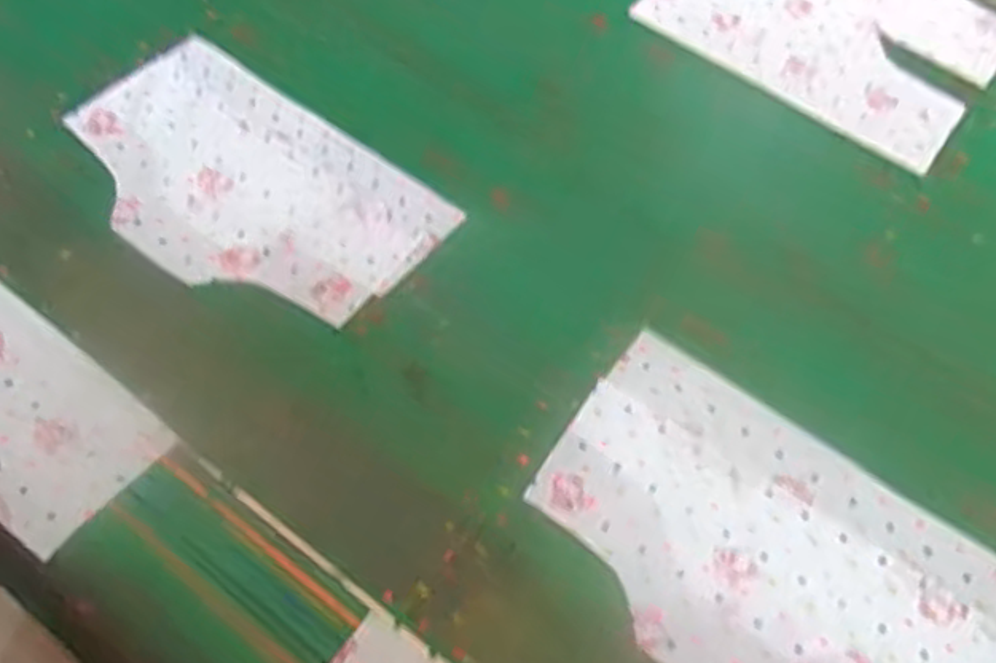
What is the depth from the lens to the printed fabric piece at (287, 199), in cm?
83.4
